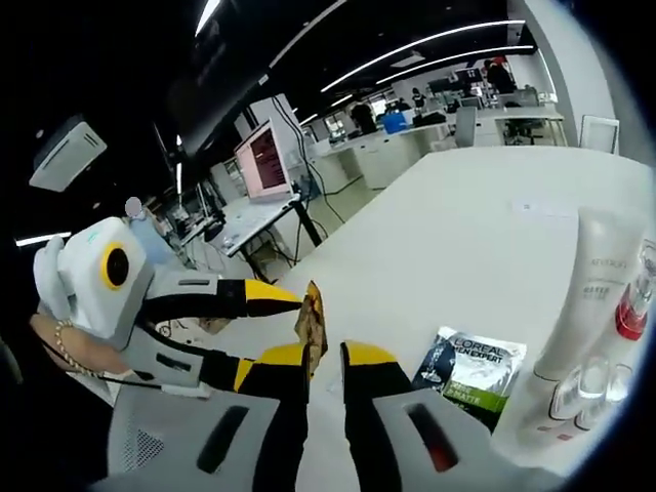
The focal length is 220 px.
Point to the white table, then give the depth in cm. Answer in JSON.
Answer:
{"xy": [461, 236], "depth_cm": 35.6}

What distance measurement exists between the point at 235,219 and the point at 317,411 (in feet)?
2.301

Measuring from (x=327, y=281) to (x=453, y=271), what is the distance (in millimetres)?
245

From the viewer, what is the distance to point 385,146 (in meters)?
2.425

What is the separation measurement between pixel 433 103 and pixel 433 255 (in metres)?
5.226

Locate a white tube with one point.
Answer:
(591, 297)

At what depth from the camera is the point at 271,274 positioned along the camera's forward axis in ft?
6.977

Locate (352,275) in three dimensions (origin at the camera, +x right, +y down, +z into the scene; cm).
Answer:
(5.2, 5.6, 42.0)

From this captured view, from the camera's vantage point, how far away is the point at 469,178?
53.0 centimetres

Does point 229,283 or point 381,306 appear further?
point 381,306

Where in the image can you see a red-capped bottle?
[631, 308]

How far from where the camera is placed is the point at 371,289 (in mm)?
360

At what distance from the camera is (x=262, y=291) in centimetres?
16.2

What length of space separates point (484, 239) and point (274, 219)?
49.8 centimetres

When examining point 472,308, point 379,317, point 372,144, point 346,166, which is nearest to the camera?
point 472,308

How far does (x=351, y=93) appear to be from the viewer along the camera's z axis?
4284mm

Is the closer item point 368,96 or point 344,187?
point 344,187

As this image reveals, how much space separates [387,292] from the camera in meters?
0.337

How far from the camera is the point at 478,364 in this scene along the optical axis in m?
0.164

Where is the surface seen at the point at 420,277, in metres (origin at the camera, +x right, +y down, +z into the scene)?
(0.156, 0.050, 0.328)
